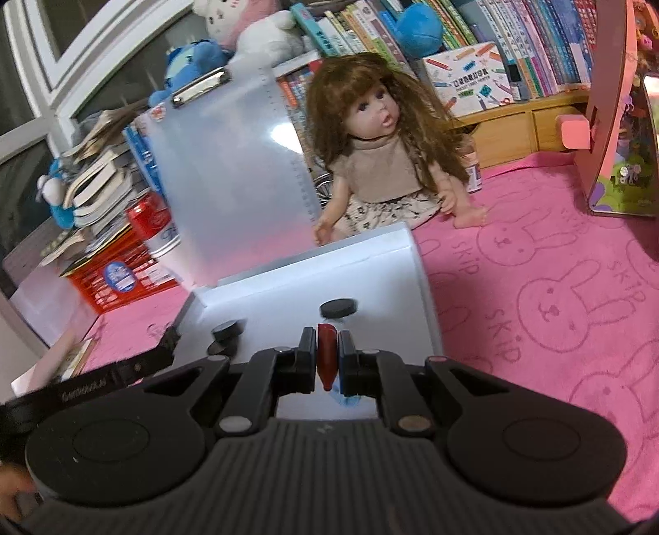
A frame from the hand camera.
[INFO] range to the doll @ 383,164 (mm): 352
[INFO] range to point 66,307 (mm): 561
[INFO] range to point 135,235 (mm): 491
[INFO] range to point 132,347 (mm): 425
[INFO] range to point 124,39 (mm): 473
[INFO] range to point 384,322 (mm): 267
